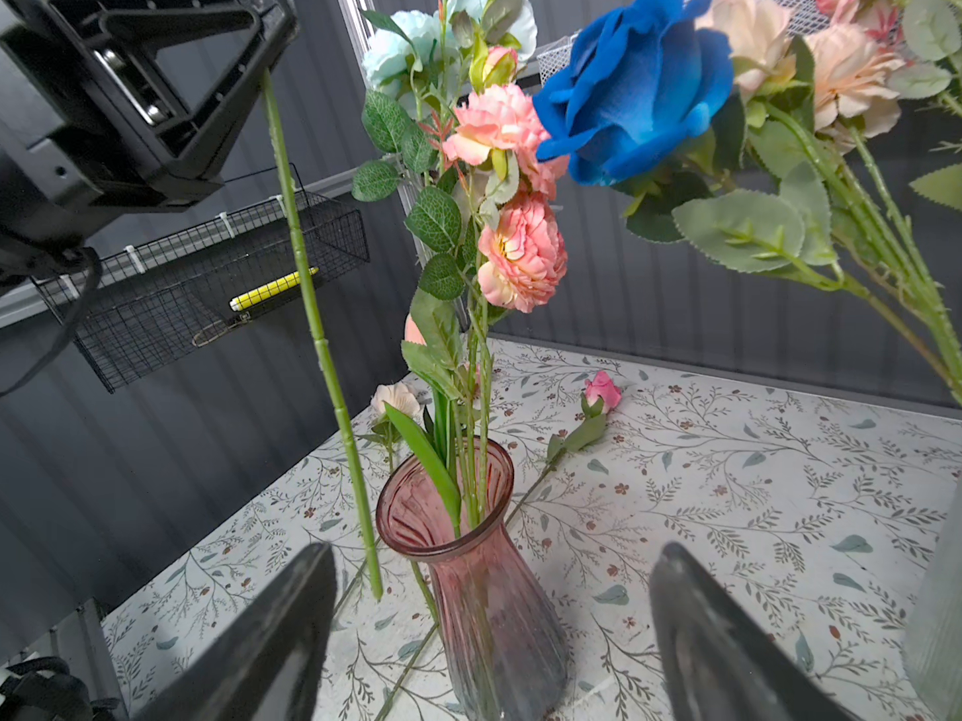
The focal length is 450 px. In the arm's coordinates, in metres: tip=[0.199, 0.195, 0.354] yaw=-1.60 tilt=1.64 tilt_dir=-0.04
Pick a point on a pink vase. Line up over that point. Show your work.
Pink vase: at (486, 614)
Going straight down, the gripper lands: below the picture
Offset right in the picture: about -0.055 m
Offset up in the picture: about 0.143 m
Picture right, in the arm's axes = (cos(yaw), sin(yaw)) = (cos(-1.60), sin(-1.60)) = (-0.029, -1.000)
Picture up, in the arm's axes = (-sin(yaw), cos(yaw)) = (1.000, -0.029)
Move = offset right * picture right + offset up * picture up = -0.055 * (-0.029, -1.000) + 0.143 * (1.000, -0.029) = (0.145, 0.051) m
Goal = tip + move = (0.199, 0.195) + (0.145, 0.051) = (0.344, 0.246) m
Distance to move = sqrt(0.145^2 + 0.051^2) = 0.154 m
Lined up already (within 0.02 m)? 0.154 >= 0.02, so no
